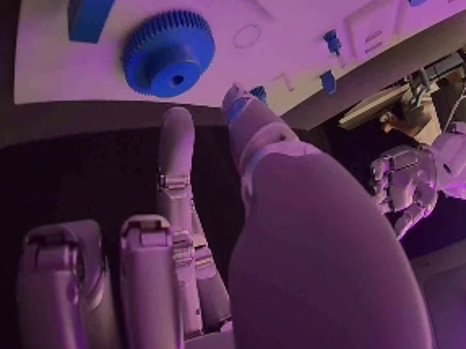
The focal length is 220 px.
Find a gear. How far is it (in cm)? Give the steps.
Pixel: (169, 52)
Edge pixels: (168, 12), (168, 98)
Span in the image = 98 - 12 = 86 px
Actual span ≈ 4.7 cm
Distance = focal length × actual span / span in the image = 220 × 4.7 / 86 = 12.0 cm
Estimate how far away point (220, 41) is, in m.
0.149
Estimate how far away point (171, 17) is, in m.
0.106
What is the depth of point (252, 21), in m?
0.142
